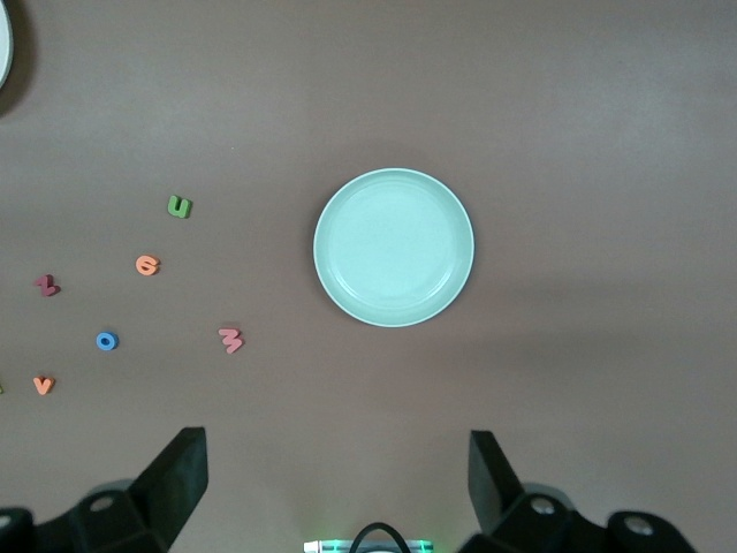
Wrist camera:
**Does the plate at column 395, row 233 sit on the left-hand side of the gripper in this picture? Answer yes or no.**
No

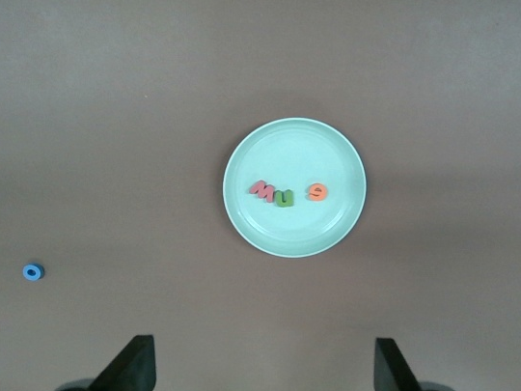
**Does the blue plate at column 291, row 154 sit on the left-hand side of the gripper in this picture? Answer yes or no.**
No

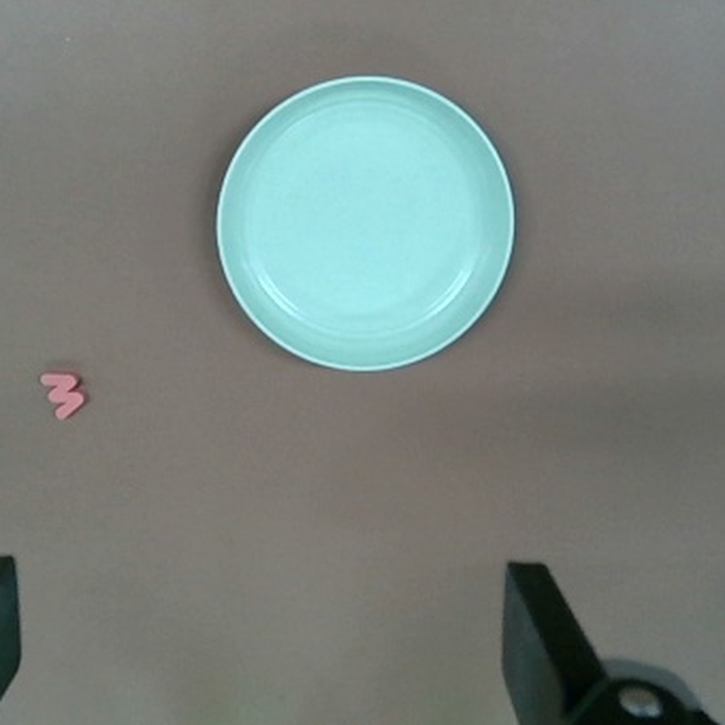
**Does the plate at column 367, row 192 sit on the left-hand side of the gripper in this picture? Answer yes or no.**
No

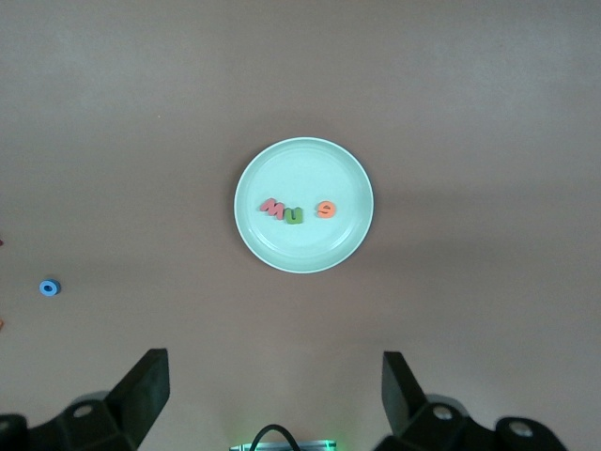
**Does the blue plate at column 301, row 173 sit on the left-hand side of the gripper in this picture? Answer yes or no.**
No

